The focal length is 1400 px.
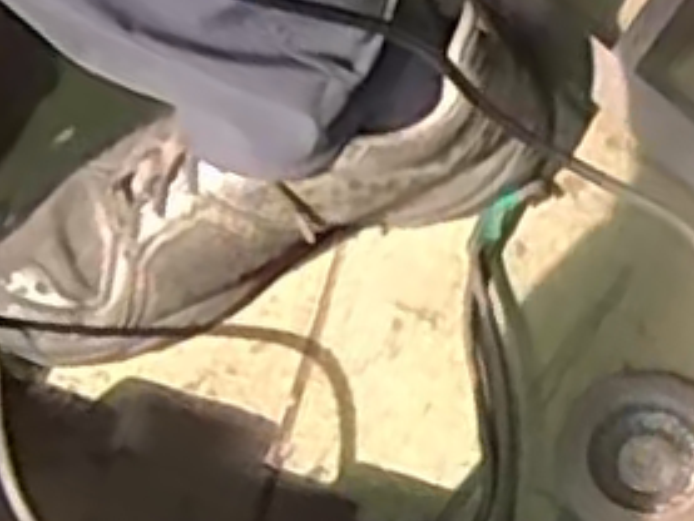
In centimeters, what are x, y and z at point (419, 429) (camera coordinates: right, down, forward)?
(3.5, 8.2, 68.3)

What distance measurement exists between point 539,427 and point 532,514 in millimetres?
44

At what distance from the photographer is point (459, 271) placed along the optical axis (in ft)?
2.359

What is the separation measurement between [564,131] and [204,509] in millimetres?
274

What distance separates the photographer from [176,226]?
27.03 inches

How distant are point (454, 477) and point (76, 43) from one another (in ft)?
0.851

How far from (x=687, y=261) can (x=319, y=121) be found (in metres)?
0.208

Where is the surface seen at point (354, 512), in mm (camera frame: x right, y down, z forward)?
(4, 119, 669)

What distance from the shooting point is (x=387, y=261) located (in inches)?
28.92

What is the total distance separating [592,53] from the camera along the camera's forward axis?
2.463 feet

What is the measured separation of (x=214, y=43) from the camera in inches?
23.92

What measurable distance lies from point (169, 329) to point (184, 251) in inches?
2.06

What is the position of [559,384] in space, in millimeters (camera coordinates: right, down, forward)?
(104, 61, 682)

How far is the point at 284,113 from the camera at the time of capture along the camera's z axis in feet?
2.043

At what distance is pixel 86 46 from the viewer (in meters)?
0.638

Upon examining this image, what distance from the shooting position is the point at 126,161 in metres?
0.712

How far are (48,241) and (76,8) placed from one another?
0.144m

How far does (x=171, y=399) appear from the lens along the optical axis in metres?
0.713
